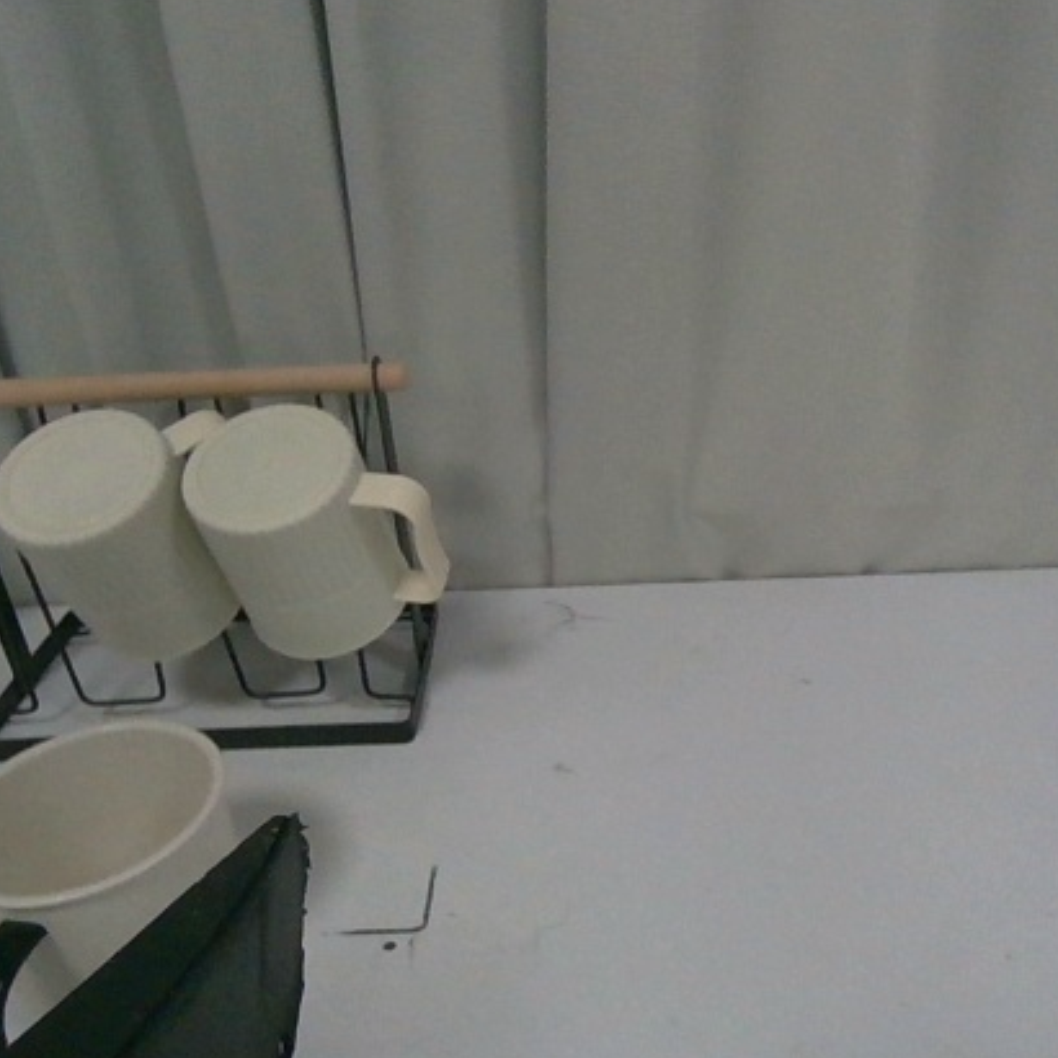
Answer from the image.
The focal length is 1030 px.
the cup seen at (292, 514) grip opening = 8.8 cm
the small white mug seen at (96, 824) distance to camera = 40.9 cm
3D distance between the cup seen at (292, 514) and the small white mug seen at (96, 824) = 14.7 cm
